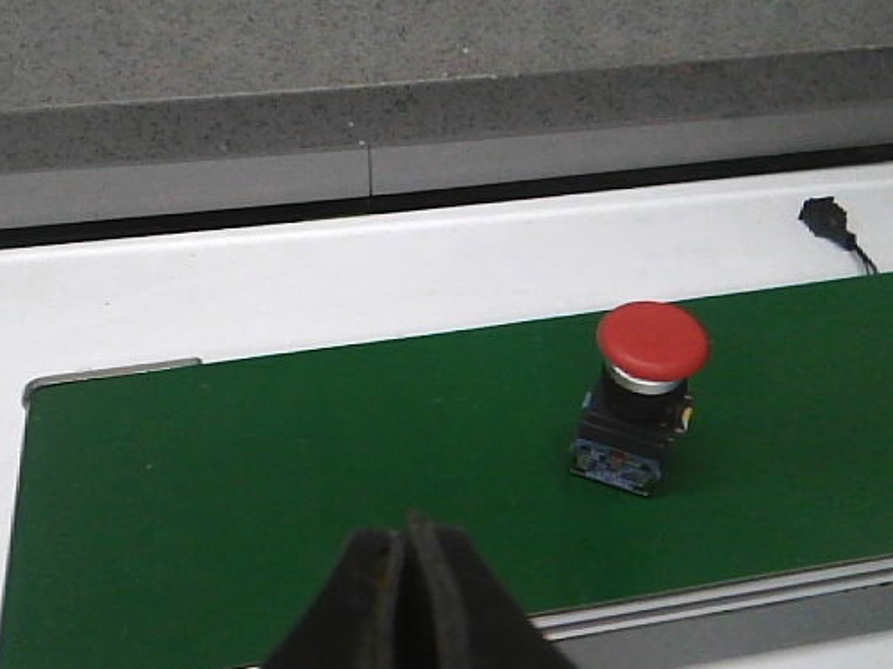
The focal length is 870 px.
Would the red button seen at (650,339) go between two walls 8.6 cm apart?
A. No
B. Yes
B. Yes
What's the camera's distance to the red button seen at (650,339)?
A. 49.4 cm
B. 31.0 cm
B. 31.0 cm
